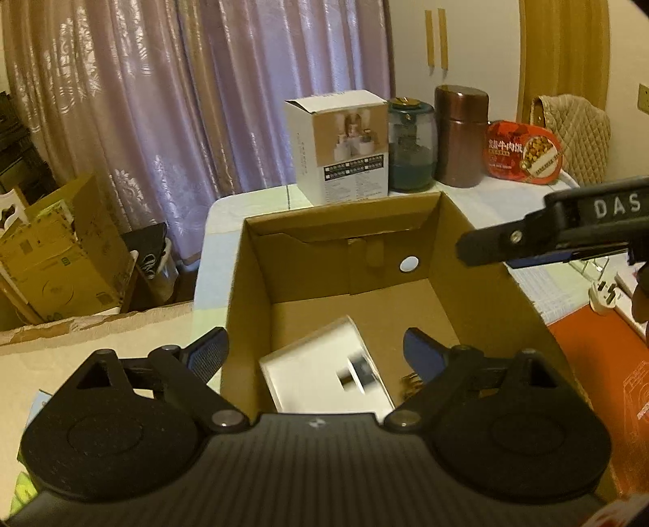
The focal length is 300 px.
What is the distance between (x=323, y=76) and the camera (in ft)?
3.82

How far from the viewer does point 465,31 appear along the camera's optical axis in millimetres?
632

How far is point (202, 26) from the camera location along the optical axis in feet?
2.89

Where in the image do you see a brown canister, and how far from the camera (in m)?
(463, 134), 0.489 m

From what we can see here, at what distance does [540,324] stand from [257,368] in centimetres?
22.7

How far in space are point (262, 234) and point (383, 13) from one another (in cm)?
130.3

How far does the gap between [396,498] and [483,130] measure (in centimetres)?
62.3

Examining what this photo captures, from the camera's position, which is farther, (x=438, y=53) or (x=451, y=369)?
(x=438, y=53)

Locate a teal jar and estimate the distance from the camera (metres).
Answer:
(412,146), 0.482 metres

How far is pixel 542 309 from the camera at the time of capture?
313 millimetres

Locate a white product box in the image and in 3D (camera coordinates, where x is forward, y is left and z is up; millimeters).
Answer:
(341, 146), at (445, -37, 171)

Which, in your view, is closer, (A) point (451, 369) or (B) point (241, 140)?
(A) point (451, 369)

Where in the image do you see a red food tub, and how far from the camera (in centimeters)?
[523,150], 51.7 centimeters

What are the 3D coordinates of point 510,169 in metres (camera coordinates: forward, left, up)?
(0.545, -0.421, 0.194)

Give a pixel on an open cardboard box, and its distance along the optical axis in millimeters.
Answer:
[478, 297], 254 millimeters

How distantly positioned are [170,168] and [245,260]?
1.30 metres

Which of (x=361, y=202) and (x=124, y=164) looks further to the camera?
(x=124, y=164)

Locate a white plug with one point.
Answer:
[604,296]

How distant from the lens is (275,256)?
0.33m

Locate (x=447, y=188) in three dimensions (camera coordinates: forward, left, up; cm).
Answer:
(55.2, -25.7, 13.8)

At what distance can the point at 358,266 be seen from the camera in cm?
34.5

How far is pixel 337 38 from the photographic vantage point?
105.1 centimetres

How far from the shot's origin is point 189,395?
2.67 inches
